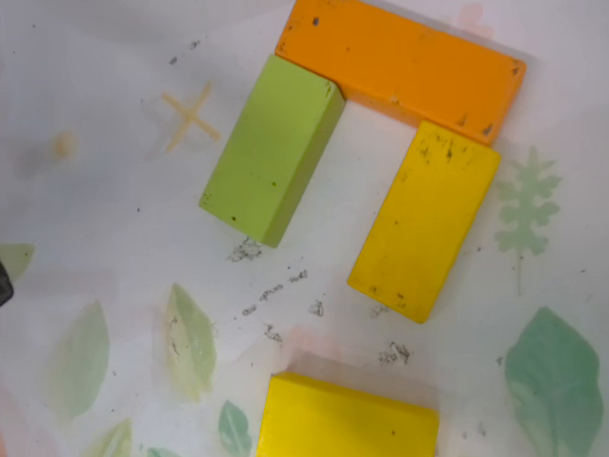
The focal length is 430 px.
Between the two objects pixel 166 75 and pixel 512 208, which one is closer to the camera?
pixel 512 208

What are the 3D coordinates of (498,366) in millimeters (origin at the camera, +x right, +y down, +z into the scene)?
(68, 45, 138)

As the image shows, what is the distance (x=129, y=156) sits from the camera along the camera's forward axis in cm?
19.9

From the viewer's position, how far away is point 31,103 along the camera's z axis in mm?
219

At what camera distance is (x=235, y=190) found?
16.3 centimetres

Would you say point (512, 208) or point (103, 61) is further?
point (103, 61)

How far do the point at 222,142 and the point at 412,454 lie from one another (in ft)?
0.435

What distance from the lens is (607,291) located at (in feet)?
0.425

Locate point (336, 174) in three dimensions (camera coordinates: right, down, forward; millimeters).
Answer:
(13, -18, 167)

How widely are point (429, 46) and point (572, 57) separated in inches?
2.00

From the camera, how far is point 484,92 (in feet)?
0.456

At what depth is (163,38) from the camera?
0.659 ft

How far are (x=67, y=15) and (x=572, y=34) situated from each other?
0.212 meters

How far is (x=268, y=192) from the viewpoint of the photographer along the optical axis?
15.9 centimetres

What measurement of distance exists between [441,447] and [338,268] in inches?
2.78

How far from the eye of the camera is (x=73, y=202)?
0.672 ft

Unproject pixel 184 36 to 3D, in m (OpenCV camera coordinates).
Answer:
(-0.048, -0.073, 0.197)

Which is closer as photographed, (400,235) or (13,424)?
(400,235)

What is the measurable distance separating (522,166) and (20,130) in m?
0.217

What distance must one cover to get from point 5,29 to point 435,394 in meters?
0.245

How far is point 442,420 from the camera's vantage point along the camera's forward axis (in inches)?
5.57
